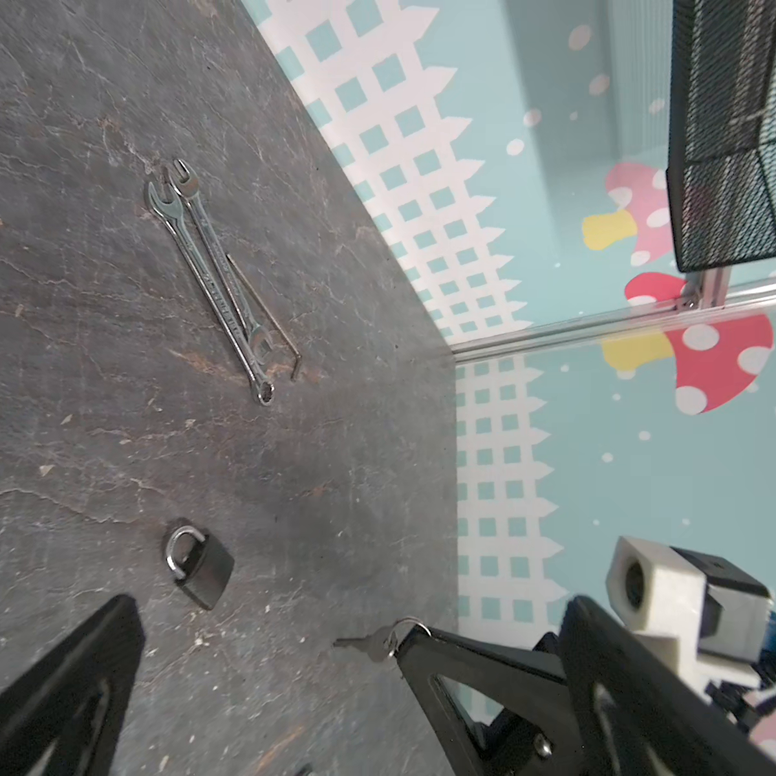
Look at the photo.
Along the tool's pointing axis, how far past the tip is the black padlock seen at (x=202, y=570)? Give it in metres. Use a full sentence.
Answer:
Looking down the gripper's axis, the fingertips are behind the black padlock seen at (x=202, y=570) by 0.130m.
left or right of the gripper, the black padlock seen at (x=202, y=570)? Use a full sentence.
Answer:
Compared with the jaws, the black padlock seen at (x=202, y=570) is off to the left.
